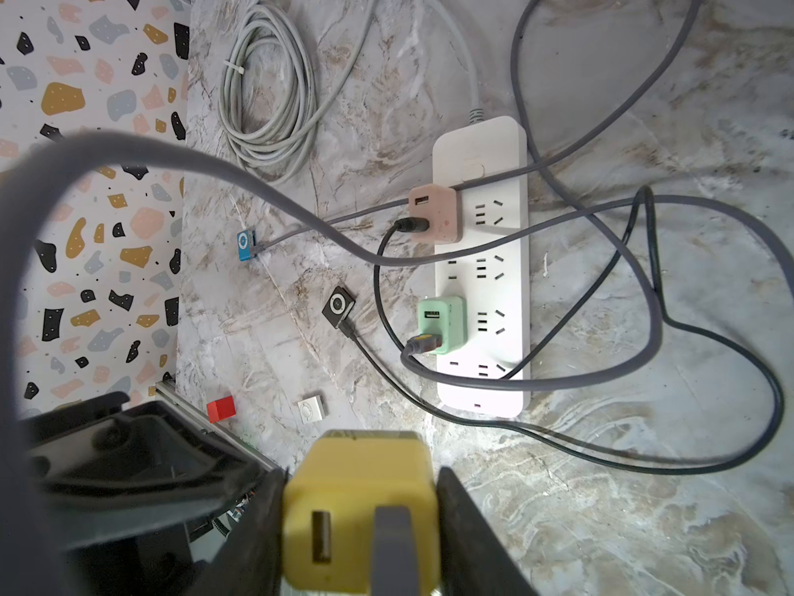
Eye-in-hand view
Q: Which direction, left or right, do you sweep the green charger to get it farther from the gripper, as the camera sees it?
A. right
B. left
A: A.
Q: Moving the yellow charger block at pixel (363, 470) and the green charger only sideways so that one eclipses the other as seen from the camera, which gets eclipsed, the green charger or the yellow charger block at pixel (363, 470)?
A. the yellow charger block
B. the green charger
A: B.
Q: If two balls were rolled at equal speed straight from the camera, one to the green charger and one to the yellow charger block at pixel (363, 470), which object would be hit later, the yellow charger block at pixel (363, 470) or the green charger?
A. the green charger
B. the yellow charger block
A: A.
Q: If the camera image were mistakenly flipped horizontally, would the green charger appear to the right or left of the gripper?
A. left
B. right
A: A.
